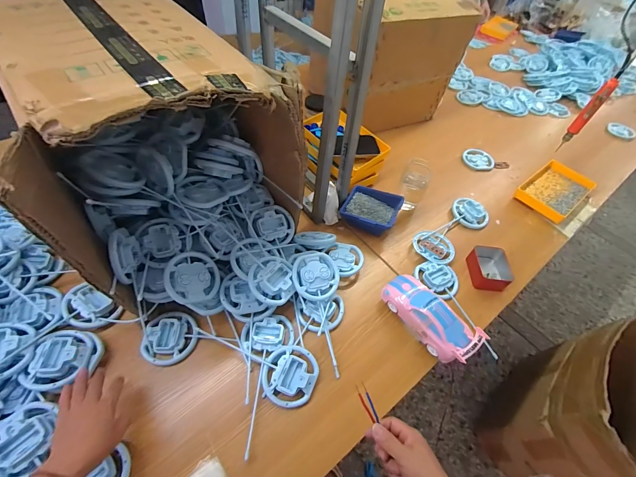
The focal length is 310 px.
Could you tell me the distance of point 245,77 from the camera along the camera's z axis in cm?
46.7

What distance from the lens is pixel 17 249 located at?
66.0cm

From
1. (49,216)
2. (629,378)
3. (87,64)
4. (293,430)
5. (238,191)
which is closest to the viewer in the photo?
(49,216)

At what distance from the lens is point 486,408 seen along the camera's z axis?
1205 mm

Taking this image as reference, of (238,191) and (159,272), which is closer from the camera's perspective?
(159,272)

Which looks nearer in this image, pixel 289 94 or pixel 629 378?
pixel 289 94

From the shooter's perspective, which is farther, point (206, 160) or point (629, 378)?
point (629, 378)

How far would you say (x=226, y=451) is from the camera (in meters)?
0.531

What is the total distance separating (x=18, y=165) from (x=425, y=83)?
3.319 feet

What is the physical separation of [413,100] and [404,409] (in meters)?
1.132

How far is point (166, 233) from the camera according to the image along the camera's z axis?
0.620m

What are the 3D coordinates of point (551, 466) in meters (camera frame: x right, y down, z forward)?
(0.669, 0.652, 0.887)

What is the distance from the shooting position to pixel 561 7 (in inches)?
63.84

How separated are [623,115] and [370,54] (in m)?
1.243

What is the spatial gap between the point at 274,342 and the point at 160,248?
0.290 meters

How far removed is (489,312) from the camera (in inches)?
27.17

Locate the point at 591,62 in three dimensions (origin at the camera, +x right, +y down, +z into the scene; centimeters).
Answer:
(116.9, -74.9, 130.4)

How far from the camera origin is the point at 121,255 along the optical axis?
0.543 m

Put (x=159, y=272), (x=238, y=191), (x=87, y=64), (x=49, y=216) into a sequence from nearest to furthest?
1. (x=49, y=216)
2. (x=87, y=64)
3. (x=159, y=272)
4. (x=238, y=191)

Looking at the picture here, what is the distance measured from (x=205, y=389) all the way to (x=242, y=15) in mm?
775

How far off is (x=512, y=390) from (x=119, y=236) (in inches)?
54.87

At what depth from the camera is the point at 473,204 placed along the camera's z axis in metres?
0.836

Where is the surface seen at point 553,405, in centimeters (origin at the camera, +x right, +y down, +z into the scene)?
(65.6, 46.4, 86.0)
